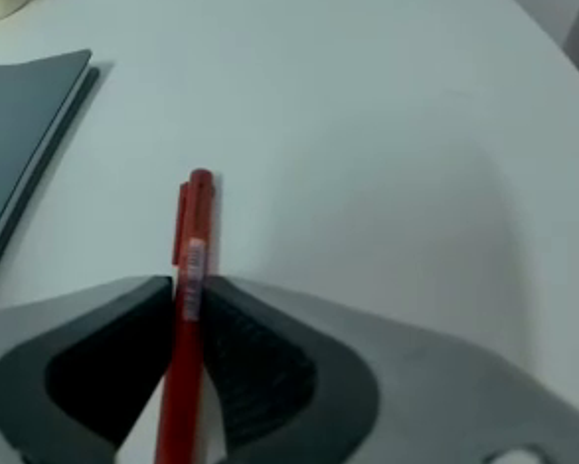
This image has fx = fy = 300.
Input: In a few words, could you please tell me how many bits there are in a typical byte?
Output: Eight bits
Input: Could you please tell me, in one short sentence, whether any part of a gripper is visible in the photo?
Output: Yes, the gripper's fingers are visible at the bottom of the photo.
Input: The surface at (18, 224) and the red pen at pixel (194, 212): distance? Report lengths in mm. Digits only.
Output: 103
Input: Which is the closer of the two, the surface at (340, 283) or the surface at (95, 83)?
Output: surface at (340, 283)
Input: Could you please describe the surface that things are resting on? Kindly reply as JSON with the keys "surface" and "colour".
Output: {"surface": "smooth, flat tabletop", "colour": "white"}
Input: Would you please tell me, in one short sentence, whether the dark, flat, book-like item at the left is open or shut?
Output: It appears to be shut.
